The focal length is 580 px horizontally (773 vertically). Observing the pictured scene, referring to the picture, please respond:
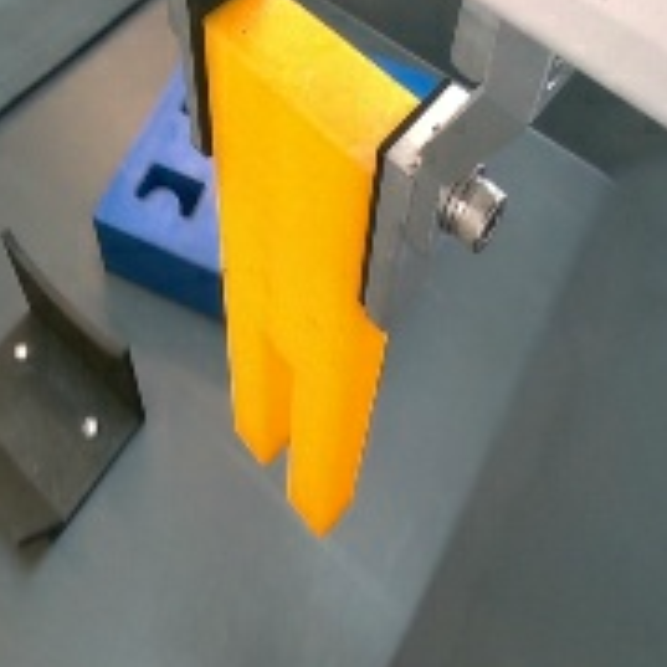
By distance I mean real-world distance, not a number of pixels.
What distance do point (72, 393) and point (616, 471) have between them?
1.182 ft

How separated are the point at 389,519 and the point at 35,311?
288mm

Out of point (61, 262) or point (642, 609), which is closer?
point (642, 609)

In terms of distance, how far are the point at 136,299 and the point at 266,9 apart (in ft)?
1.152

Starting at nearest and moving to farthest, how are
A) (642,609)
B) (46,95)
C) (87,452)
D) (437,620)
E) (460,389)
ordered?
(642,609) → (437,620) → (87,452) → (460,389) → (46,95)

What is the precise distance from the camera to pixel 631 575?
0.312 meters

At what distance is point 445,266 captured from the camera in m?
0.507

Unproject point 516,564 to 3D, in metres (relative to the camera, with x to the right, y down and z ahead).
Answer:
(0.106, 0.102, 0.355)

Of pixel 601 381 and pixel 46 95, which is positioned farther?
pixel 46 95

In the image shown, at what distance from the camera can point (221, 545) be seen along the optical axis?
1.265 feet

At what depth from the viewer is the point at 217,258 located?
1.387 ft

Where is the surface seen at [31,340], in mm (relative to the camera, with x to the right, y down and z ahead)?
(-230, 4, 422)

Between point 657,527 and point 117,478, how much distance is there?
32.7cm

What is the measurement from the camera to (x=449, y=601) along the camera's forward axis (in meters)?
0.364

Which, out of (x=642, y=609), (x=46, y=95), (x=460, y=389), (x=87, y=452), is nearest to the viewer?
(x=642, y=609)

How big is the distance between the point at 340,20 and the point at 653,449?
0.455 metres

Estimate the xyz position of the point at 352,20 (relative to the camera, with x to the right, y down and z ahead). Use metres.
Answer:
(0.020, -0.260, 0.639)

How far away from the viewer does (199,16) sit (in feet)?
0.438

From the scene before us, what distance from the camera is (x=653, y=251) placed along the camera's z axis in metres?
0.466

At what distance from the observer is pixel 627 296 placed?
45.2 centimetres

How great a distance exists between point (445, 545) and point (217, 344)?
19.9 centimetres

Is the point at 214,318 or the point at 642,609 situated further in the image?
the point at 214,318

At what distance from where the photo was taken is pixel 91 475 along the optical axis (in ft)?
1.269
